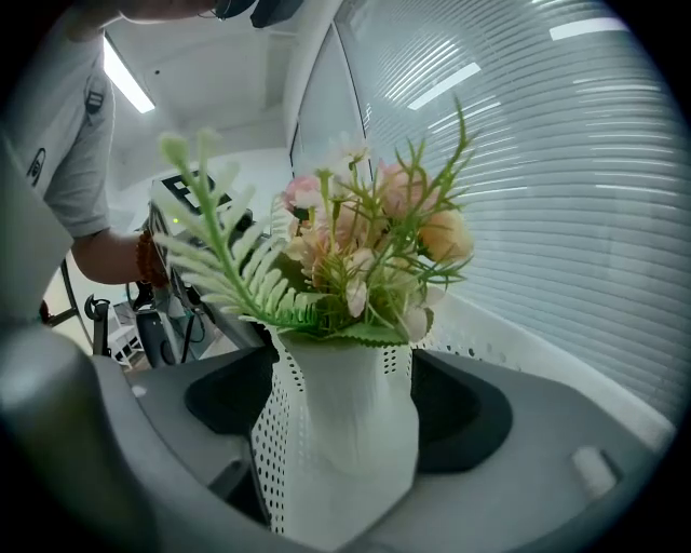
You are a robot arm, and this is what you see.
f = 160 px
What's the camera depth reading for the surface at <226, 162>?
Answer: 2.038 m.
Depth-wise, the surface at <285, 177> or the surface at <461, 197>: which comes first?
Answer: The surface at <461, 197>.
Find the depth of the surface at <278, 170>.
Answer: 2.325 m.
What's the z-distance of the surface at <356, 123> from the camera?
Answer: 0.594 m.
